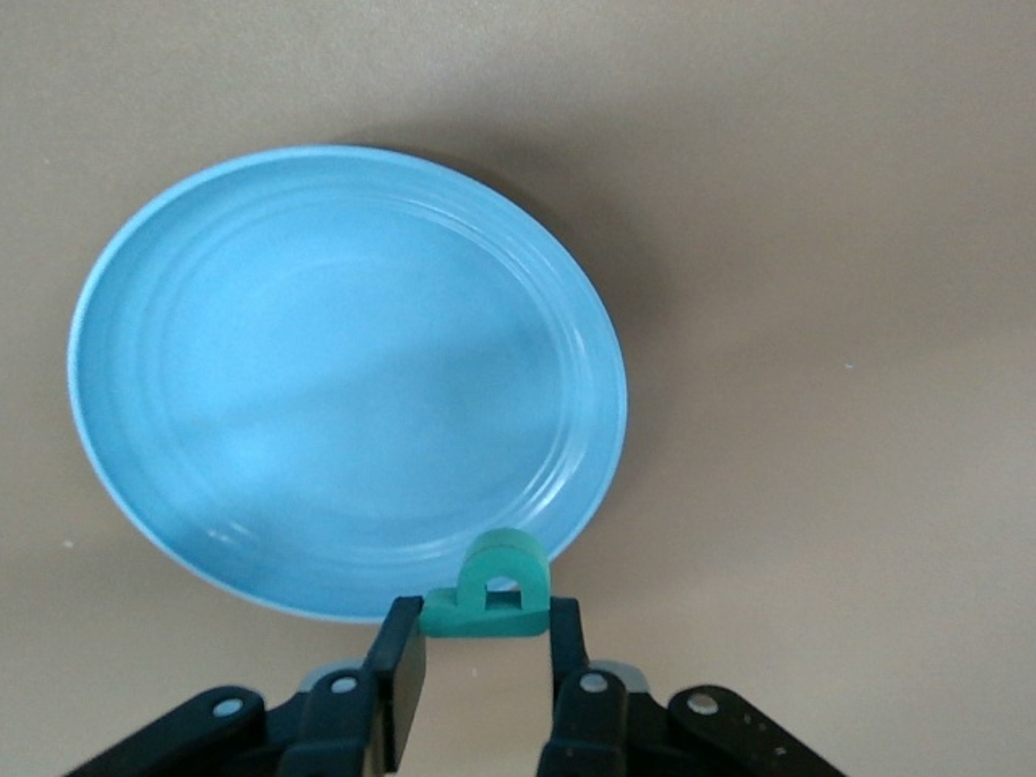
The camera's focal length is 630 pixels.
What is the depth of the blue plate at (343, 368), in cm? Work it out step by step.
Physical span: about 19.0 cm
Edge pixels: (93, 463), (591, 288)
Span in pixels = sqrt((591 - 93)^2 + (463 - 288)^2) = 528 px
Depth = focal length * physical span / span in pixels = 630 * 19.0 / 528 = 22.7 cm
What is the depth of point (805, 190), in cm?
23.0
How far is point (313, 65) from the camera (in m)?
0.198
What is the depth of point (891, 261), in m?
0.246
